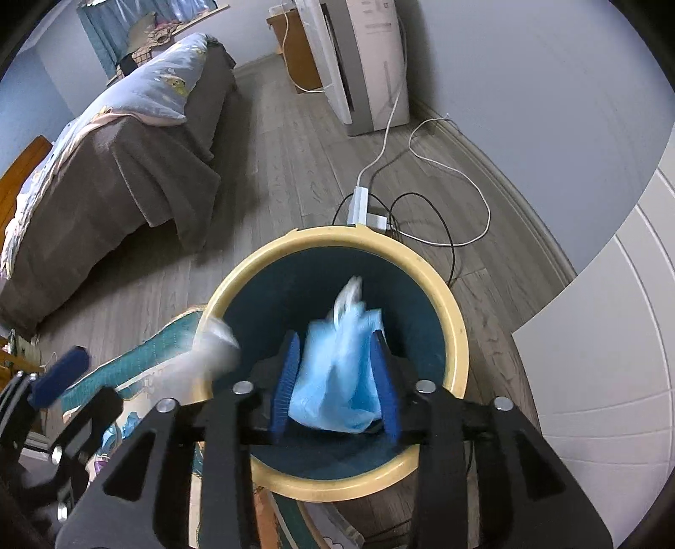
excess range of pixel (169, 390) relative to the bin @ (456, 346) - 5.8 cm.
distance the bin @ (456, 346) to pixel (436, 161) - 62.2 cm.
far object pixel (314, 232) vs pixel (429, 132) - Pixel (429, 132).
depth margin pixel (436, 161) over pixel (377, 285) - 34.7 cm.
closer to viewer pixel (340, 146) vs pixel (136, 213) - Pixel (136, 213).
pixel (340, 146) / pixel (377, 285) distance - 63.7 cm.
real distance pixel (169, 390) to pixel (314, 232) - 24.8 cm.
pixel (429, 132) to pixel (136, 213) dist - 91.5 cm.
